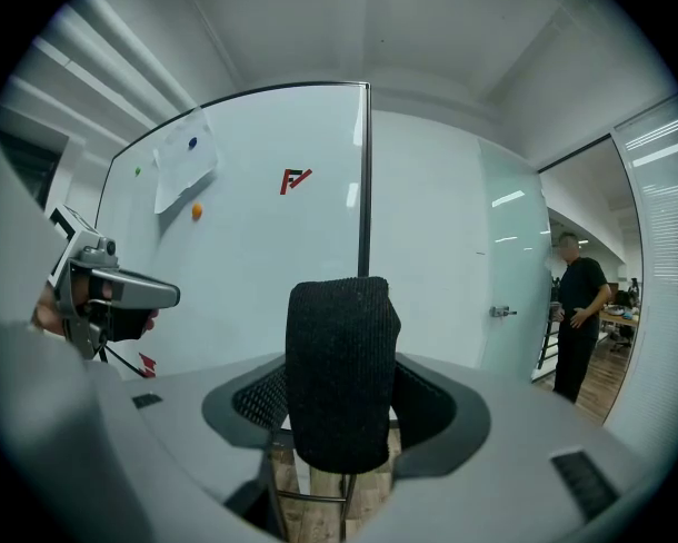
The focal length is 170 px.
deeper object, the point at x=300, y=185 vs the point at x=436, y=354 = The point at x=436, y=354
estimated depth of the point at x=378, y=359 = 3.1 in
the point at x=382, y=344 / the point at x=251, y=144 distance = 18.0 in
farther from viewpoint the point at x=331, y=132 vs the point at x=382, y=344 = The point at x=331, y=132
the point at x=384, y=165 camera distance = 41.7 in
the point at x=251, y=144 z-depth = 12.0 in
